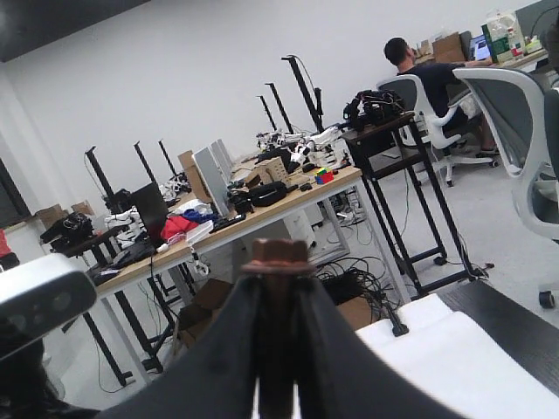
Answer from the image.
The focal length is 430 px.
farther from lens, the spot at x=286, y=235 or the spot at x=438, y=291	The spot at x=286, y=235.
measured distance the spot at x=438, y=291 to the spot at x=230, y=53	11.6 feet.
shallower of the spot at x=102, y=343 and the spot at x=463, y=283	The spot at x=463, y=283.
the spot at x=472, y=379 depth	1.6 feet.
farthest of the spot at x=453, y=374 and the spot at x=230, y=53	The spot at x=230, y=53.
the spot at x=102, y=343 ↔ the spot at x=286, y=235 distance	4.6 feet.
